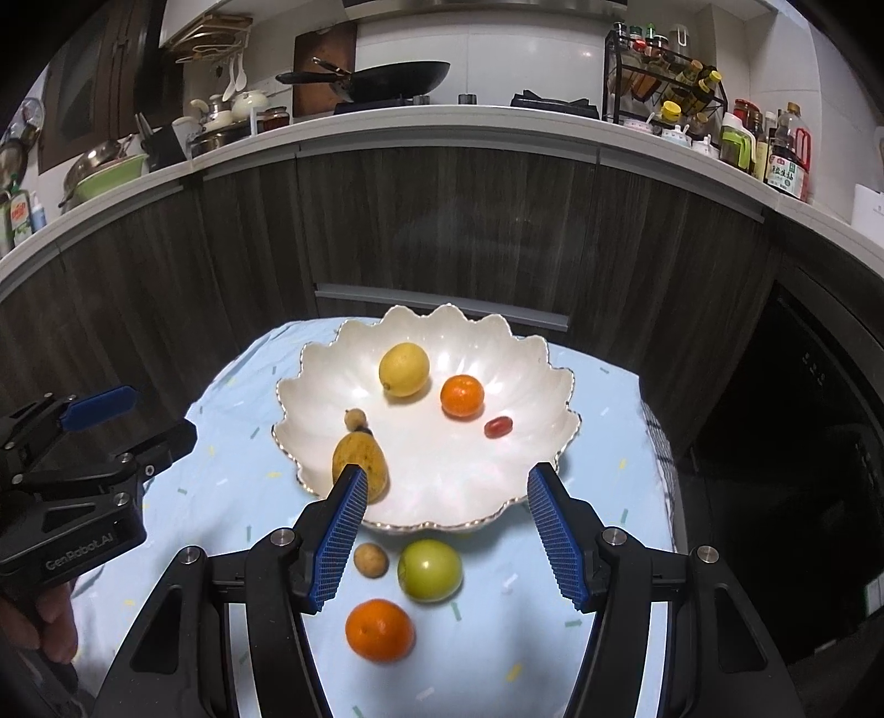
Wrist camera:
**Question:** distance from camera to the lemon at (x=404, y=369) (inches)?
**Answer:** around 13.7 inches

**Question:** Please work out how wide the lemon at (x=404, y=369) is. Measure in inches.
**Answer:** around 2.2 inches

**Question:** which is nearer, the orange at (x=379, y=630) or the counter at (x=232, y=475)
**Answer:** the orange

